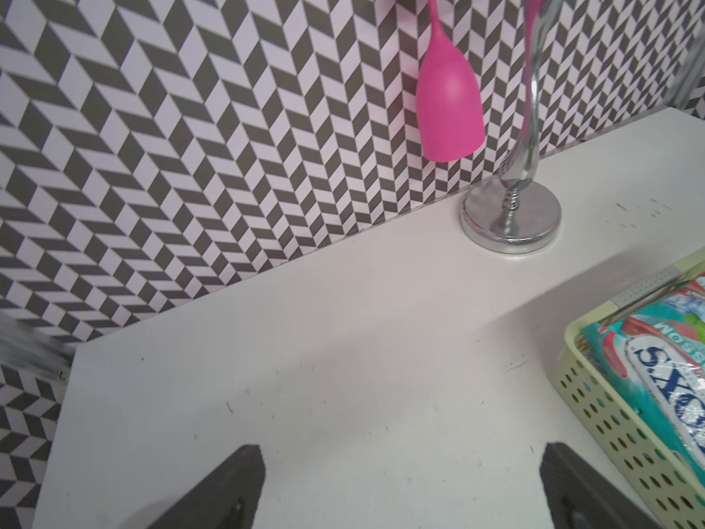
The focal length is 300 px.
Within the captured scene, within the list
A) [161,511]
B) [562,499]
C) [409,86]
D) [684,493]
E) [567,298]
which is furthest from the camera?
[409,86]

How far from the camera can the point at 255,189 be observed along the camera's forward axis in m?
0.41

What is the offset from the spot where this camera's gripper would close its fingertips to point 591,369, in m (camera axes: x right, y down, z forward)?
(0.188, 0.026, 0.130)

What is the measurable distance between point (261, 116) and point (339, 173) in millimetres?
118

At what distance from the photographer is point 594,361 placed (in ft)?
0.80

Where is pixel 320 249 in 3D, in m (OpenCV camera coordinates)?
(-0.047, -0.020, 0.484)

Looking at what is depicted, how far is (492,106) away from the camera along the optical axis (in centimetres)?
44.2

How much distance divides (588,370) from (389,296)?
0.23 meters

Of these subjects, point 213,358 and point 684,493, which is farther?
point 213,358

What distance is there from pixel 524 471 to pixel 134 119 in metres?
0.49

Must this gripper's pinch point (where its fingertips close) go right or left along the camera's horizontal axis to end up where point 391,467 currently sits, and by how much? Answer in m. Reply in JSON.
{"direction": "right", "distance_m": 0.027}

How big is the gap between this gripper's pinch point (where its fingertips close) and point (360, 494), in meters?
0.23

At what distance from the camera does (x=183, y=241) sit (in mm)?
425

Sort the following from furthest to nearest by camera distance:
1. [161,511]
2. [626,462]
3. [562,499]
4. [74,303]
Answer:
[74,303] → [161,511] → [626,462] → [562,499]

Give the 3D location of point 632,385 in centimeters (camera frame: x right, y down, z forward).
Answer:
(23.1, 9.3, 21.4)

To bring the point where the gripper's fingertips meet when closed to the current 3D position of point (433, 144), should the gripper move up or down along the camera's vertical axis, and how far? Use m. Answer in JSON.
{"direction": "up", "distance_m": 0.189}

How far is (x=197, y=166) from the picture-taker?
0.38 meters

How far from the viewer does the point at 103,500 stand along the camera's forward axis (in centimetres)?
32.2

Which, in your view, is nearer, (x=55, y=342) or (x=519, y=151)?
(x=519, y=151)

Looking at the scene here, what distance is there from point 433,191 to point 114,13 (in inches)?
16.19

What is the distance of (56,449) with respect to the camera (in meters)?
0.37

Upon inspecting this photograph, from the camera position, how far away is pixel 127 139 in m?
0.34

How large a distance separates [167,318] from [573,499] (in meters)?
0.51

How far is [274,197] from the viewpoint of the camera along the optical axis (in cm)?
42.7

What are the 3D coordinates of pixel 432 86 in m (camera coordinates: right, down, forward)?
(0.088, -0.177, 0.319)

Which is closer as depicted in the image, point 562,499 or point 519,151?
point 562,499
